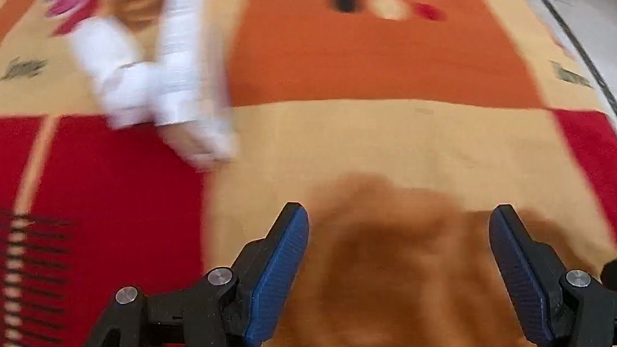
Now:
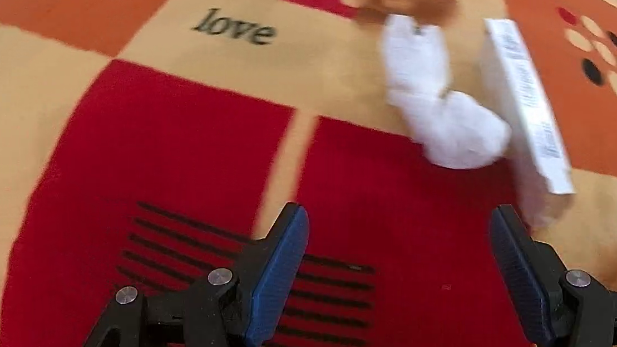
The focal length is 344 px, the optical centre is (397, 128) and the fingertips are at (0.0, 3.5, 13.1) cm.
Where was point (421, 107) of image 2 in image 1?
[101, 85]
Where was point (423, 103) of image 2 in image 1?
[102, 82]
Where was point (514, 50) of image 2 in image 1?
[183, 8]
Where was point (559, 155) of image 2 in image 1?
[184, 88]
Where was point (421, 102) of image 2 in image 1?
[102, 81]
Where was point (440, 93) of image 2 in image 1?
[119, 69]
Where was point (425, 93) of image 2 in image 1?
[105, 73]
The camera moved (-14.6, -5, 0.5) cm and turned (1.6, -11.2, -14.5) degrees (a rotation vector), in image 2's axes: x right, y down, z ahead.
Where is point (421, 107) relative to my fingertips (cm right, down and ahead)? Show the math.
Match in image 1: (101, 85)
Lens distortion: too large to triangulate
Depth ≈ 17.3 cm
Right of the camera = (x − centre x) × depth / focal length = (421 − 397) × 17.3 / 344 = 1.2 cm
Down from the camera = (y − centre y) × depth / focal length = (107 − 128) × 17.3 / 344 = -1.1 cm
From the fingertips = (right, down, depth) − fingertips = (1.2, -1.1, 17.3) − (0.0, 3.5, 13.1) = (1.2, -4.6, 4.2) cm
Between the fingers? no
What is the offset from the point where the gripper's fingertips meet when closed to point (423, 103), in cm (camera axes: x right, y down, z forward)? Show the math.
Match in image 1: (102, 82)
Lens distortion: too large to triangulate
Depth ≈ 17.3 cm
Right of the camera = (x − centre x) × depth / focal length = (423 − 397) × 17.3 / 344 = 1.3 cm
Down from the camera = (y − centre y) × depth / focal length = (103 − 128) × 17.3 / 344 = -1.3 cm
From the fingertips = (right, down, depth) − fingertips = (1.3, -1.3, 17.3) − (0.0, 3.5, 13.1) = (1.3, -4.8, 4.2) cm
Between the fingers? no
